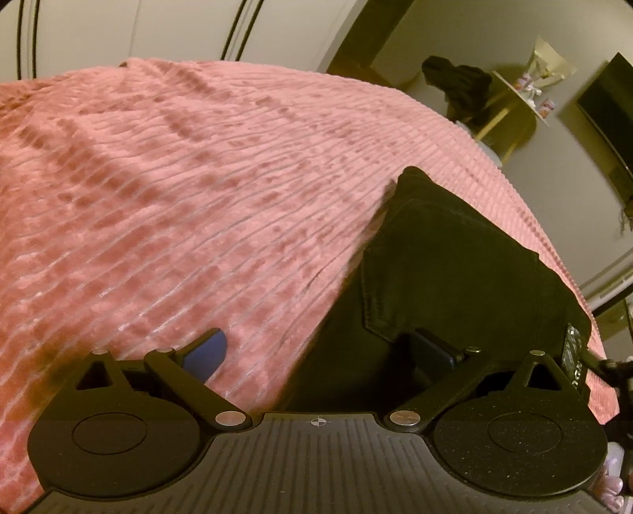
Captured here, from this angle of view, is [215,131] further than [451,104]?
No

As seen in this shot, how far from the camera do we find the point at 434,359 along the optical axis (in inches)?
4.56

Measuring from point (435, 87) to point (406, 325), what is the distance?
1.805 meters

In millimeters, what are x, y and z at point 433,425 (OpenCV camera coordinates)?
(28, 39, 61)

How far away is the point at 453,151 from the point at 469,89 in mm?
1407

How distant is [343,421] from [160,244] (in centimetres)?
14.8

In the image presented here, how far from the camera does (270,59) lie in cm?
101.5

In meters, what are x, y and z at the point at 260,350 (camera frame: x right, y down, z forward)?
(-0.031, 0.048, 0.157)

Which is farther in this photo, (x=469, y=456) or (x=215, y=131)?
(x=215, y=131)

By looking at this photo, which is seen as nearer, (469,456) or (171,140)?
(469,456)

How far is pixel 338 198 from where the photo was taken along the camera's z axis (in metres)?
0.250

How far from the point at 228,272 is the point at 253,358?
0.053 metres

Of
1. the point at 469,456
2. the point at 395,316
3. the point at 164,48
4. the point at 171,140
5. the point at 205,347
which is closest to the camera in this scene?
the point at 469,456

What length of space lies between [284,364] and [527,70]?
1798 mm

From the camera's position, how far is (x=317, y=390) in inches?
5.52

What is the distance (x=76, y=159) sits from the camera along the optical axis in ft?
0.512

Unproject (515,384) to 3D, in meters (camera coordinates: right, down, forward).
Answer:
(0.058, 0.035, 0.067)

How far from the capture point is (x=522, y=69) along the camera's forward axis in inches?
48.49

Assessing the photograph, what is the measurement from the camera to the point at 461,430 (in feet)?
0.175

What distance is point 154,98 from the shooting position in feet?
0.748

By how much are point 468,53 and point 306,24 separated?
4.297 ft

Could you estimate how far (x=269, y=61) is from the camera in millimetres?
1019

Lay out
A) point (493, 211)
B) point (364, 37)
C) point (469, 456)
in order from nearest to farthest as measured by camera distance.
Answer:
point (469, 456)
point (493, 211)
point (364, 37)
